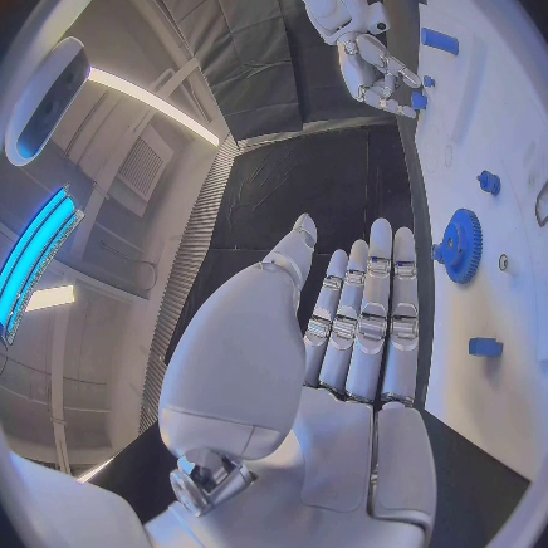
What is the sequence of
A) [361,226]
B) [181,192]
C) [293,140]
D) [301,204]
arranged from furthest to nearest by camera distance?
1. [181,192]
2. [293,140]
3. [301,204]
4. [361,226]

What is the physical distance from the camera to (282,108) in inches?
40.25

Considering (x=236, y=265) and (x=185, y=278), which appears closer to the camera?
(x=236, y=265)

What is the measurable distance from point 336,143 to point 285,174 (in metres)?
0.35

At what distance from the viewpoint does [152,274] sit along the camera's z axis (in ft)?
4.71

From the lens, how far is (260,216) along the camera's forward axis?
3.324ft

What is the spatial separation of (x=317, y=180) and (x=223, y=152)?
1.25 metres

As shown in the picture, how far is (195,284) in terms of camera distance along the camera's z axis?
1133 millimetres

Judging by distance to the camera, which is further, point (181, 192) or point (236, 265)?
point (181, 192)

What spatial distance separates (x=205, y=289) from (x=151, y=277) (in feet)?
2.75

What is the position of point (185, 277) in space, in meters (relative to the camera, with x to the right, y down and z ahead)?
(-0.709, 0.012, 1.255)

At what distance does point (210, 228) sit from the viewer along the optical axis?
4.172 ft

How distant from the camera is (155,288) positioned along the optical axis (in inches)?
54.56

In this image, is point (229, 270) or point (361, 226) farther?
point (229, 270)

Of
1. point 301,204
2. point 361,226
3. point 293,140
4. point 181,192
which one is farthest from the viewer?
point 181,192

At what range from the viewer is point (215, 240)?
1.18m

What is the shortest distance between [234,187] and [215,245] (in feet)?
1.31

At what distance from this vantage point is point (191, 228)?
1.43 meters

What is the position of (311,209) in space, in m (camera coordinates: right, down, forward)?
(0.190, -0.271, 0.845)

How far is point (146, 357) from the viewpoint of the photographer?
1.21 metres

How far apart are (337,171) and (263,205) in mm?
470

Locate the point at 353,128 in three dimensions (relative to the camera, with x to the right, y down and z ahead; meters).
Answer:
(0.497, -0.758, 0.872)

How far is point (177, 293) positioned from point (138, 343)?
2.110ft
